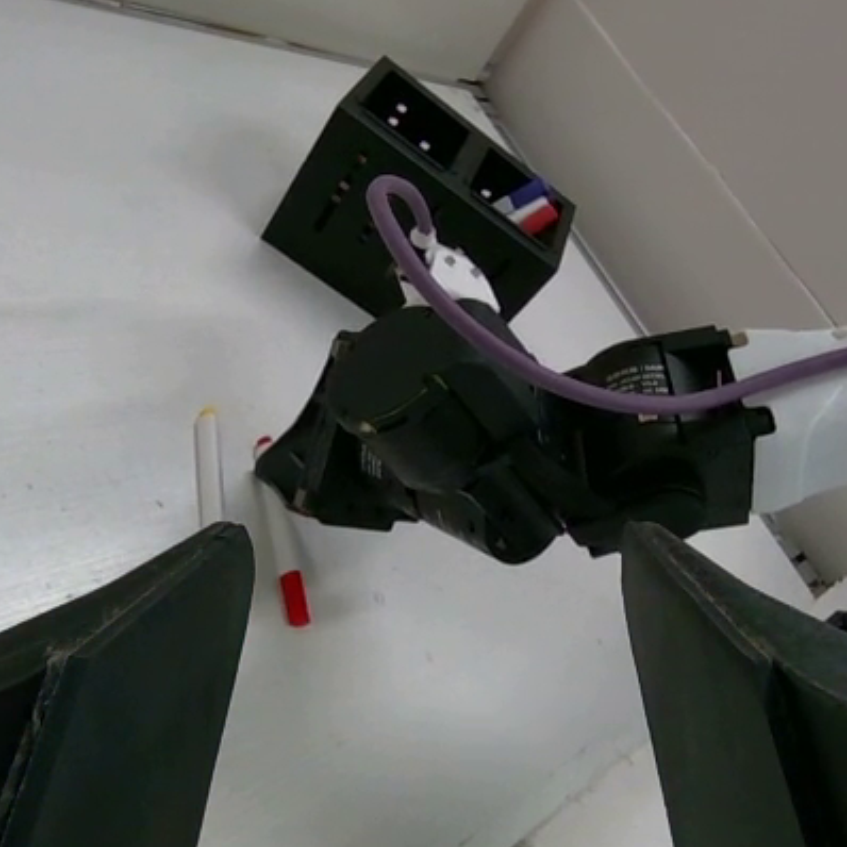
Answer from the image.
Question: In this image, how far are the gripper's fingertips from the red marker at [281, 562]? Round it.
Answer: 13 inches

